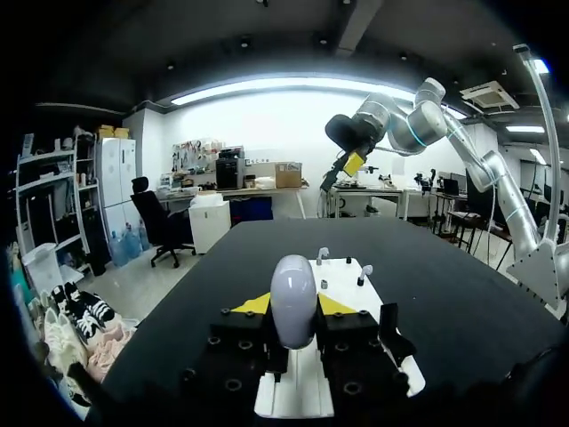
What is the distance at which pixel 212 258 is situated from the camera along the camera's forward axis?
0.409m

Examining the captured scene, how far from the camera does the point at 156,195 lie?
248.6cm

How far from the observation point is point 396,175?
243.3cm

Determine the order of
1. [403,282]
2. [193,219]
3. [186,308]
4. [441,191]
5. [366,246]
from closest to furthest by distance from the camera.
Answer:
[186,308] → [403,282] → [366,246] → [193,219] → [441,191]

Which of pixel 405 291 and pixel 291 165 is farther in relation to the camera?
pixel 291 165

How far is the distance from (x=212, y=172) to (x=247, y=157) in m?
0.695

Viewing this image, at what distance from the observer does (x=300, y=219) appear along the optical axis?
29.23 inches

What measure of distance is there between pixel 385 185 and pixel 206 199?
237.7 cm

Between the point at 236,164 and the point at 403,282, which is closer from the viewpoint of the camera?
the point at 403,282

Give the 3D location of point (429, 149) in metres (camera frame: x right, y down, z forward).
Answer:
(2.662, -1.491, 2.871)

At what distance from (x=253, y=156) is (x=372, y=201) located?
2200 millimetres

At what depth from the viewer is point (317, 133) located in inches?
113.44

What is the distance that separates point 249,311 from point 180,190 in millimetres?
3220

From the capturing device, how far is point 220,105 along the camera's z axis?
2.740m

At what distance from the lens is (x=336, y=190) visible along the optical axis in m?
2.259

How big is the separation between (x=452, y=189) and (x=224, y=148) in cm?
380.4

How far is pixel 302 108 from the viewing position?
2.788 m

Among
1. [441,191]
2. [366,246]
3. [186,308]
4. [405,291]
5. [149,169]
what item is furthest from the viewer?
[149,169]

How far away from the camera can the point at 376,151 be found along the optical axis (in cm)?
292.1

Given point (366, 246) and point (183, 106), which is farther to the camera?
point (183, 106)

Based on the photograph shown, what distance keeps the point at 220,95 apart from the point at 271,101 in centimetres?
100.0

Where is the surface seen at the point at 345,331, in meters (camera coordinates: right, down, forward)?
(0.020, 0.046, 0.069)

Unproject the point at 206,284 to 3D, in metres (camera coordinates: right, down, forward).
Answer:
(-0.167, 0.111, 0.304)
